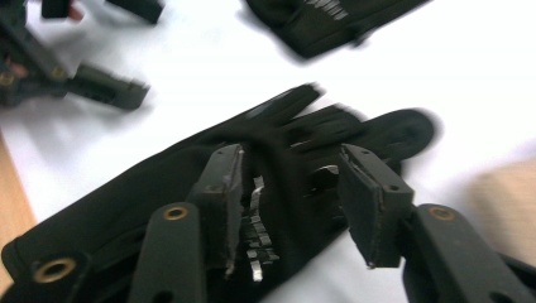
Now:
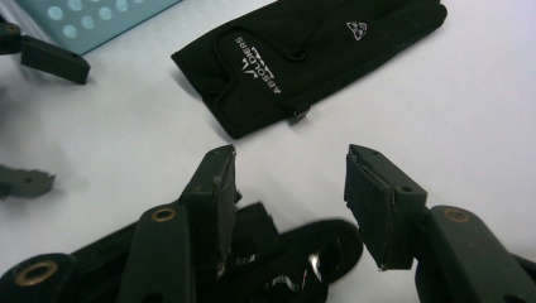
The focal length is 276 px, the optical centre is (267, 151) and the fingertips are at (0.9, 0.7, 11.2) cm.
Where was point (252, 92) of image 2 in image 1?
[316, 18]
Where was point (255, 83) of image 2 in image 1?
[318, 12]
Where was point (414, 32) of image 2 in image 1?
out of view
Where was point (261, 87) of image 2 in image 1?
[322, 15]
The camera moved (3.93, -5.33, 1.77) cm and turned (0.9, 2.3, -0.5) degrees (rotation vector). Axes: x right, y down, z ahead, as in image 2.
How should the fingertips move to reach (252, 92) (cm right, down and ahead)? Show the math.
Same point in image 1: (316, 18)
Lens distortion: small
Corrected for the turn = (316, 18) rotated by (-0.9, -2.3, 0.5) degrees = (305, 25)
Parallax in y = 25 − 92 = -67 px
Pixels from centre = 25 − 151 = -126 px
Depth = (focal length × move down − pixels from centre × move ahead) / parallax = (276 × (-5.33) − (-126) × 1.77) / (-67) = (-1471.08 − (-223.02)) / (-67) = -1248.06 / (-67) = 18.6 cm
Right of the camera = (x − centre x) × depth / focal length = (252 − 267) × 18.6 / 276 = -1.0 cm
Down from the camera = (y − centre y) × depth / focal length = (92 − 151) × 18.6 / 276 = -4.0 cm
Offset = (right, down, depth) − fingertips = (-1.0, -4.0, 18.6) − (0.9, 0.7, 11.2) = (-1.9, -4.7, 7.4) cm
Between the fingers? no
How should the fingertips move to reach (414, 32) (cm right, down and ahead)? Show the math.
Same point in image 1: out of view, so can't triangulate
Estimated depth ≈ 19.7 cm
Right of the camera ≈ 10.6 cm
Down from the camera ≈ -8.6 cm
Offset = (right, down, depth) − fingertips = (10.6, -8.6, 19.7) − (0.9, 0.7, 11.2) = (9.7, -9.3, 8.5) cm
Between the fingers? no
